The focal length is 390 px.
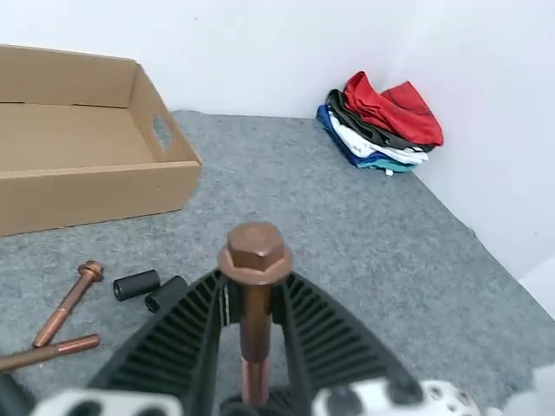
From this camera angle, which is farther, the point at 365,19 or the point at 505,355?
the point at 365,19

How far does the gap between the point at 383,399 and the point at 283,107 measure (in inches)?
24.53

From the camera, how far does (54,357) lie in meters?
0.27

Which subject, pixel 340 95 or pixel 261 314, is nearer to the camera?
pixel 261 314

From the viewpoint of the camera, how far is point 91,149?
428 millimetres

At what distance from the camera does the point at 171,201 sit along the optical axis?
399 mm

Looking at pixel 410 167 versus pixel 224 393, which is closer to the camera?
pixel 224 393

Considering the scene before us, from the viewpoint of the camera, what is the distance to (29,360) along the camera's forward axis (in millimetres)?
261

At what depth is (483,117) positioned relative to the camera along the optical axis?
24.76 inches

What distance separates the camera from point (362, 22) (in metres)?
0.61

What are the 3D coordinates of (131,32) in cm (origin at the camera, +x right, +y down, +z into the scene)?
(-16.3, -19.8, 44.3)

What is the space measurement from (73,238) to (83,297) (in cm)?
6.0

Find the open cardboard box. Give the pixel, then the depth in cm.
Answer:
[82,178], 31.8 cm

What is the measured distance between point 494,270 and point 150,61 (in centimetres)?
58.1

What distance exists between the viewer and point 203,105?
573 millimetres

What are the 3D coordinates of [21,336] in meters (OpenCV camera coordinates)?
(-0.180, 0.091, 0.276)

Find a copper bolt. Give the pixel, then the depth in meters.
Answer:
(255, 253), 0.114 meters

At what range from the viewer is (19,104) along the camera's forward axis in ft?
1.40

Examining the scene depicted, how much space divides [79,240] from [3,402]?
145mm
